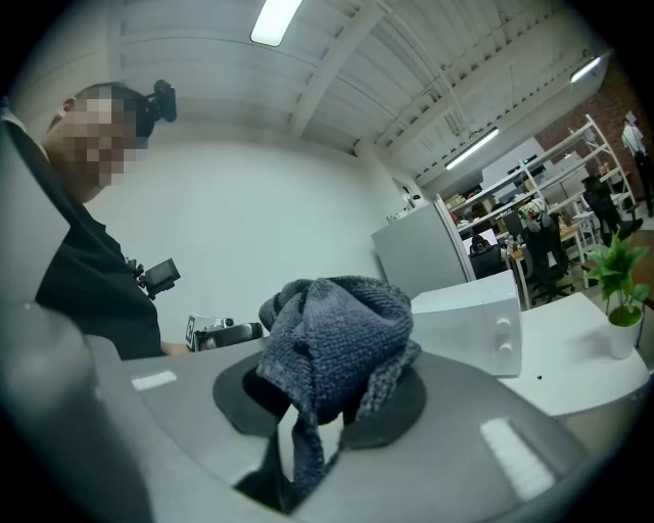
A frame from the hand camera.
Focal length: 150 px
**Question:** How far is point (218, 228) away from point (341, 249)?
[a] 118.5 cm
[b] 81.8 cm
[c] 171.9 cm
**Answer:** b

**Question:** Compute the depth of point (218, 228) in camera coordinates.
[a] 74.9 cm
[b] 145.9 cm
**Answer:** a

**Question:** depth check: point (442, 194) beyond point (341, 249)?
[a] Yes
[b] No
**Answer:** a

